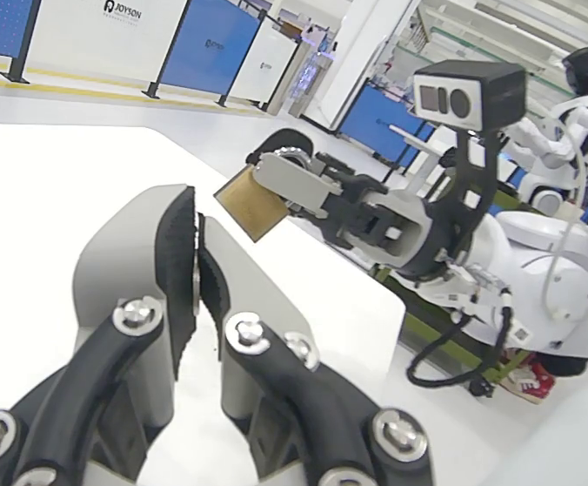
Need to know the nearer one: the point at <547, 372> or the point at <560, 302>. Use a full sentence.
In the comparison between the point at <547, 372> and the point at <560, 302>, the closer to the camera is the point at <560, 302>.

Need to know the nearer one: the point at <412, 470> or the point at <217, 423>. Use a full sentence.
In the comparison between the point at <412, 470> and the point at <217, 423>, the closer to the camera is the point at <412, 470>.

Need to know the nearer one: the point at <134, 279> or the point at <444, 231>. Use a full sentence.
In the comparison between the point at <134, 279> and the point at <444, 231>, the closer to the camera is the point at <134, 279>.

